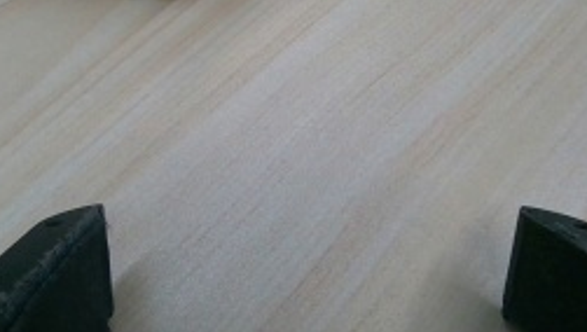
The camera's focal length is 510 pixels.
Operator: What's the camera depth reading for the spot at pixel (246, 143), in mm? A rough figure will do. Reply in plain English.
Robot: That's 124mm.
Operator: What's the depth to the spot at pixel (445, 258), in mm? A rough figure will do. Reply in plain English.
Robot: The camera is 111mm from the spot at pixel (445, 258).
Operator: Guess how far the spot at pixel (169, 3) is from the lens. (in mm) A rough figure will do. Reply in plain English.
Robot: Depth: 148mm.
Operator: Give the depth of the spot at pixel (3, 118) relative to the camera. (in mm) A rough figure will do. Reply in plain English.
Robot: I'd say 125mm.
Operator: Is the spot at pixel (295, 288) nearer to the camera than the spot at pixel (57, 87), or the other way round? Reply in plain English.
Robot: The spot at pixel (295, 288) is closer to the camera.
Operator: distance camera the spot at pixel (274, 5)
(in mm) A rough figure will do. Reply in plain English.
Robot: Close to 150mm.
